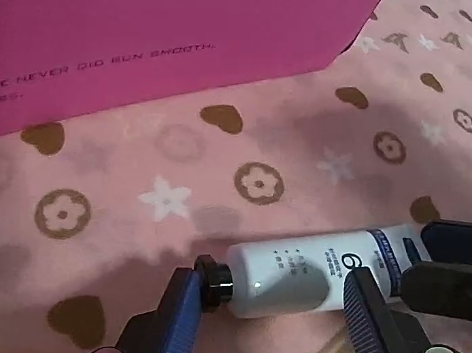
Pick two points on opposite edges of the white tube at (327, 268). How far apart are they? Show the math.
Actual size ≈ 2.6 cm
Edge pixels: (323, 235), (332, 309)
Size in pixels = √((332 − 323)² + (309 − 235)²) = 75 px
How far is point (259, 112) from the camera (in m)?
0.197
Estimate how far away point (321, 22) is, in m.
0.194
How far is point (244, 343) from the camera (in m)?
0.130
